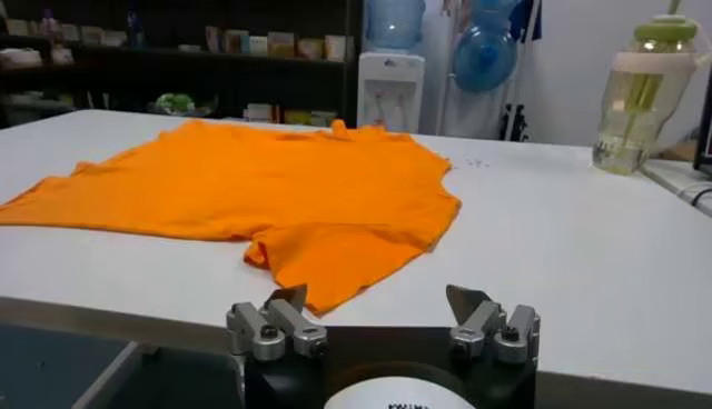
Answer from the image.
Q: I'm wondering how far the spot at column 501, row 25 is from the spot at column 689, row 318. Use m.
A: 1.589
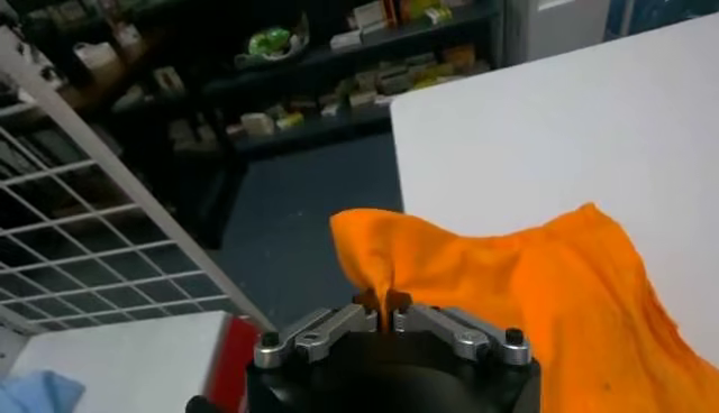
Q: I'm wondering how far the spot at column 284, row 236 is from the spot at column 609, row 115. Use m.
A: 1.343
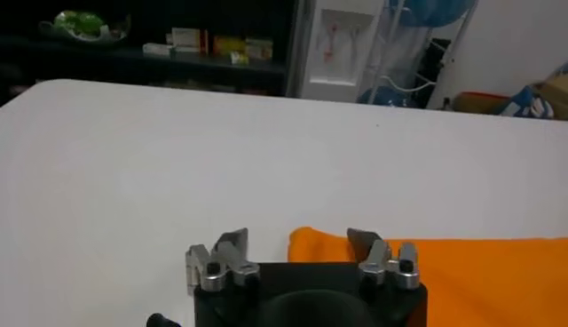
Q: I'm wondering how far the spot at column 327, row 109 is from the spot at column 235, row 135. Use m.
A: 0.156
